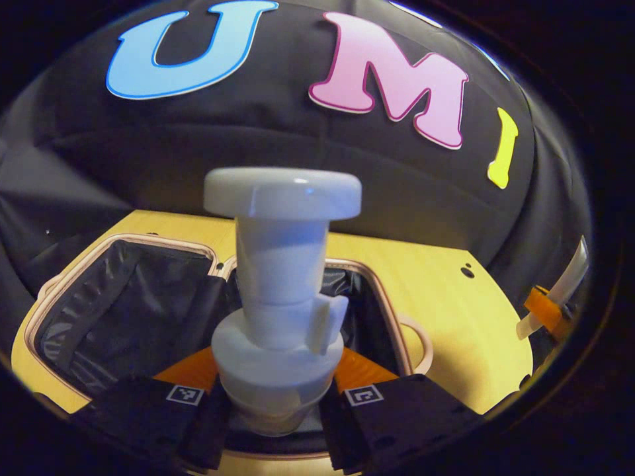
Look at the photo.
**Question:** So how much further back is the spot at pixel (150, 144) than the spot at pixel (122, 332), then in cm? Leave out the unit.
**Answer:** 13.4

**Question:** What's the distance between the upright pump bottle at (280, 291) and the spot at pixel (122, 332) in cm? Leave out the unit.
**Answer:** 25.3

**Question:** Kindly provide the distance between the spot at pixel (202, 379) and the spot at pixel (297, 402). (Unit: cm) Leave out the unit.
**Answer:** 4.7

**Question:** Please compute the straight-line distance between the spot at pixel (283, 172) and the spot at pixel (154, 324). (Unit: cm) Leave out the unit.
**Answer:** 25.8

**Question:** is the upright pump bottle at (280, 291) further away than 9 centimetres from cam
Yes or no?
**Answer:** no

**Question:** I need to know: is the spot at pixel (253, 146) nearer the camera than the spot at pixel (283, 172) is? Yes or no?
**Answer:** no

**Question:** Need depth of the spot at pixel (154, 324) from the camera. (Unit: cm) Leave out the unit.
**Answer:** 17.7

